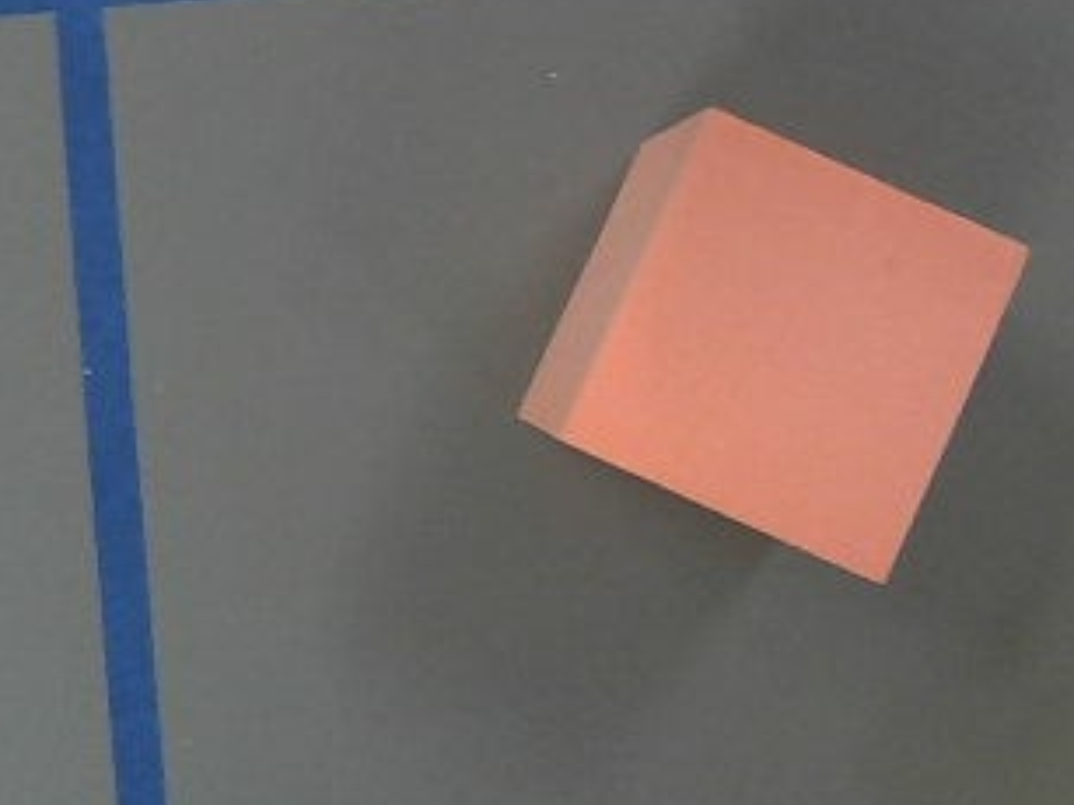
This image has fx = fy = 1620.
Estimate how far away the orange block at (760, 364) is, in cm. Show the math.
Actual size ≈ 6.2 cm
Edges: (699, 502), (849, 166)
Size in pixels = √((849 - 699)² + (502 - 166)²) = 368 px
Distance = focal length · actual size / size in pixels = 1620 · 6.2 / 368 = 27.3 cm
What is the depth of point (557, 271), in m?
0.334
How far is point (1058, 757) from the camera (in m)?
0.334
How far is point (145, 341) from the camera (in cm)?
33.2
